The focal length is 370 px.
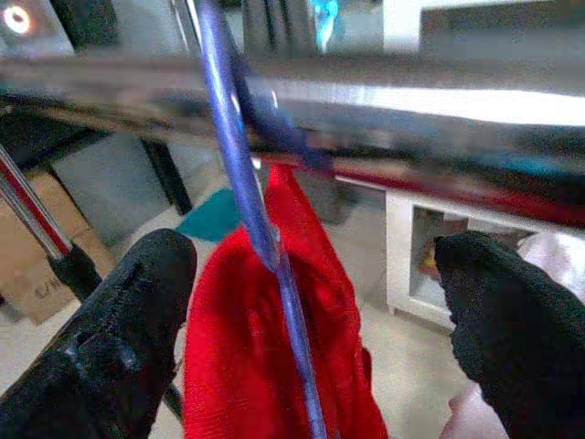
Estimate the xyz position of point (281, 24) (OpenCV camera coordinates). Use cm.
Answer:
(-3.1, -47.5, 91.8)

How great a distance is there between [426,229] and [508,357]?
789 millimetres

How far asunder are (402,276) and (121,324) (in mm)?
875

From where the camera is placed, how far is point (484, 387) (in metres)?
0.077

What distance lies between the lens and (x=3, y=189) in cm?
29.2

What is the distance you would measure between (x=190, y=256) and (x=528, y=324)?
0.247 ft

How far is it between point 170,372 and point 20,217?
1.009ft

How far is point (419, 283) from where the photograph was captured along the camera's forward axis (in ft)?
3.113

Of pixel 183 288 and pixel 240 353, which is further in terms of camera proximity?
pixel 240 353

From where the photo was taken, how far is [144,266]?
7.8 cm

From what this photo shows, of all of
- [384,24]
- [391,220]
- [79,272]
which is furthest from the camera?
[391,220]

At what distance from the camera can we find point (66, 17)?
105.9 centimetres

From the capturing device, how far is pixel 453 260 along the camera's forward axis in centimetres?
9.4

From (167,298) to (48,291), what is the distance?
1349 mm

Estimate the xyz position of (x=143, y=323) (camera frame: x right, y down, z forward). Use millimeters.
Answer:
(-28, 20, 68)

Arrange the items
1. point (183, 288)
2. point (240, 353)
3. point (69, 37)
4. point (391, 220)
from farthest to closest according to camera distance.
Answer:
1. point (69, 37)
2. point (391, 220)
3. point (240, 353)
4. point (183, 288)

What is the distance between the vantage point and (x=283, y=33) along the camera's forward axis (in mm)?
927

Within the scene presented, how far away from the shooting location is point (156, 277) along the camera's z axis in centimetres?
7.7

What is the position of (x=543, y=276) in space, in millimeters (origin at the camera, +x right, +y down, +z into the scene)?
(51, 12, 75)

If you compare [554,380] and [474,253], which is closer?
[554,380]

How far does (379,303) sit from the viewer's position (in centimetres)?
103.7

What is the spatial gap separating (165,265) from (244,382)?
0.168 feet

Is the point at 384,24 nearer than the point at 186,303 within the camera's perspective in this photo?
No
